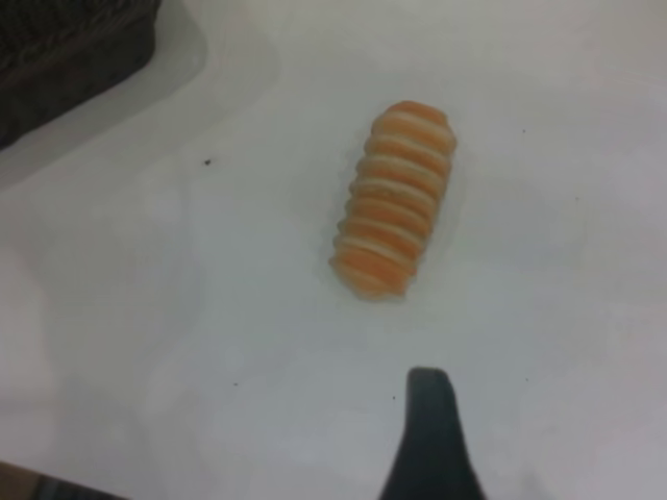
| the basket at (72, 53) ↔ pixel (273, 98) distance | 15 cm. |
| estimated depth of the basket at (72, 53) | 45 cm. |
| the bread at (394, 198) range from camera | 42 cm. |
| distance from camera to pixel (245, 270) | 45 cm. |
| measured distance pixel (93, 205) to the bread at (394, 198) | 23 cm. |
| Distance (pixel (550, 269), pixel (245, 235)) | 22 cm. |
